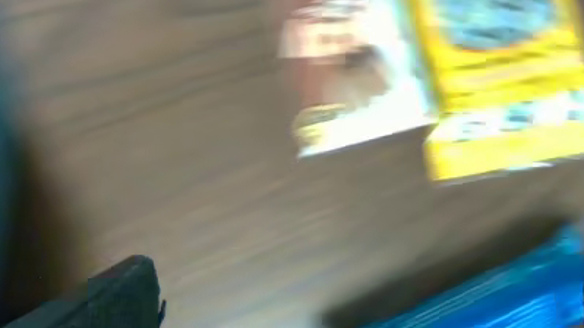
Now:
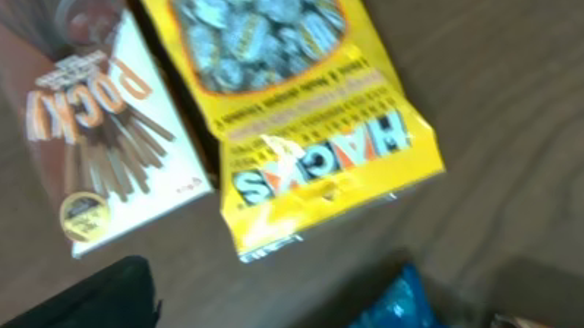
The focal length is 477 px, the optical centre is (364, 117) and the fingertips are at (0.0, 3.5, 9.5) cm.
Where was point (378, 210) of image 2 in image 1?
[550, 170]
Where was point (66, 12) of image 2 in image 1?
out of view
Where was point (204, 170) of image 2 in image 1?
[422, 106]
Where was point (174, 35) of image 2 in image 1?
out of view
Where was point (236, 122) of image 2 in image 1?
[458, 72]
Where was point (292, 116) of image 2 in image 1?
[505, 76]
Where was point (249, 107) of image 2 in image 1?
[471, 63]
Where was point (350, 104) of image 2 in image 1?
[554, 77]
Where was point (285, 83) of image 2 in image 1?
[503, 50]
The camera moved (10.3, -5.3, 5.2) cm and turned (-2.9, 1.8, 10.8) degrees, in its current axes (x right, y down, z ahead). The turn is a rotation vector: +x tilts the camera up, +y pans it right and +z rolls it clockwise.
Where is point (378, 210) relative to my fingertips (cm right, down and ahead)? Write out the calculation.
Match in image 1: (550, 170)
Lens distortion: small
Without the rotation = (550, 170) rotated by (2.9, -1.8, -10.8) degrees = (537, 112)
Parallax in x = 537 - 378 = 159 px
Pixels from centre = 537 - 364 = 173 px
Depth = (focal length * move right - pixels from centre * move ahead) / parallax = (477 * 10.3 - 173 * 5.2) / 159 = (4913.1 - 899.6) / 159 = 4013.5 / 159 = 25.2 cm
Right of the camera = (x - centre x) * depth / focal length = (378 - 364) * 25.2 / 477 = 0.7 cm
Down from the camera = (y - centre y) * depth / focal length = (210 - 117) * 25.2 / 477 = 4.9 cm
Offset = (right, down, depth) - fingertips = (0.7, 4.9, 25.2) - (0.0, 3.5, 9.5) = (0.7, 1.4, 15.7) cm
Would closing now pinch that exact spot? no
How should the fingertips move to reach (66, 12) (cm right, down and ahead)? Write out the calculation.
Match in image 1: out of view, so can't triangulate
Depth by eye ~ 24.2 cm
Right of the camera ~ -15.3 cm
Down from the camera ~ -5.4 cm
Offset = (right, down, depth) - fingertips = (-15.3, -5.4, 24.2) - (0.0, 3.5, 9.5) = (-15.3, -8.9, 14.7) cm
Would closing now pinch that exact spot? no
